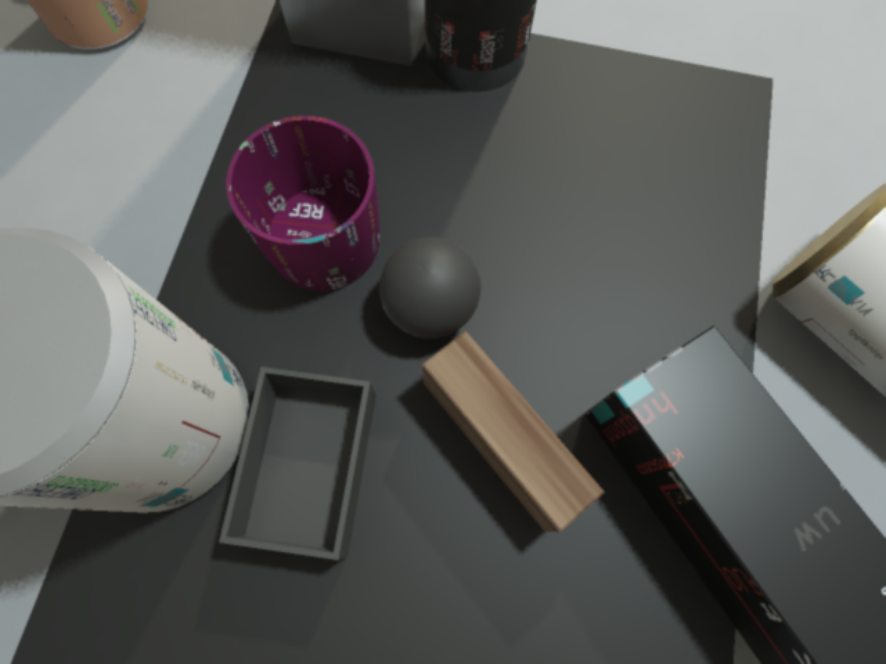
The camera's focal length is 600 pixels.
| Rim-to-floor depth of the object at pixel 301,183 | 4.7cm |
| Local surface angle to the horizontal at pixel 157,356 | 90 degrees |
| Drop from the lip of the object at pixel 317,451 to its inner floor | 2.3cm |
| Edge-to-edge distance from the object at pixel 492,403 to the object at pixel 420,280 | 0.5cm |
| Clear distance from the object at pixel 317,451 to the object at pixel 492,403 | 2.1cm |
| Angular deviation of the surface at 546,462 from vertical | 90 degrees |
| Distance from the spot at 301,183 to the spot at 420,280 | 8.8cm |
